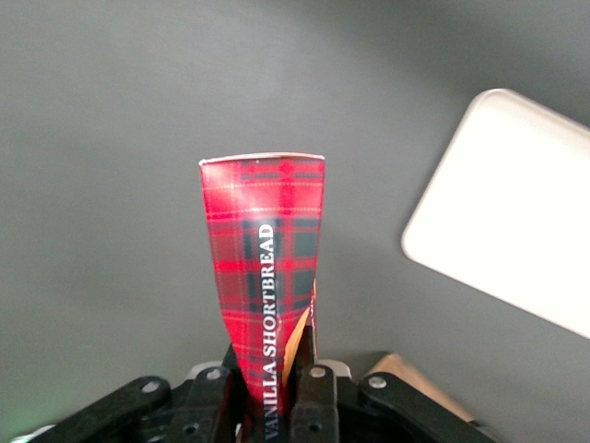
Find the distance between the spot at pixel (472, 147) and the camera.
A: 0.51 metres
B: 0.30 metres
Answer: A
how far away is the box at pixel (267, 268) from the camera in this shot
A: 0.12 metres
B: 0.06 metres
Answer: A
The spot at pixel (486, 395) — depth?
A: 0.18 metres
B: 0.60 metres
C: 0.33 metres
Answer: B
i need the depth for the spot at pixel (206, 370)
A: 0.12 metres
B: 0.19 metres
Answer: A
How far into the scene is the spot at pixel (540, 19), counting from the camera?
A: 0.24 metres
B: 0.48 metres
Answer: B
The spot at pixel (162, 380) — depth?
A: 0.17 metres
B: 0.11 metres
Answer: B
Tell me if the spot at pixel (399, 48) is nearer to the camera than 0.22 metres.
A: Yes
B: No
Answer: B
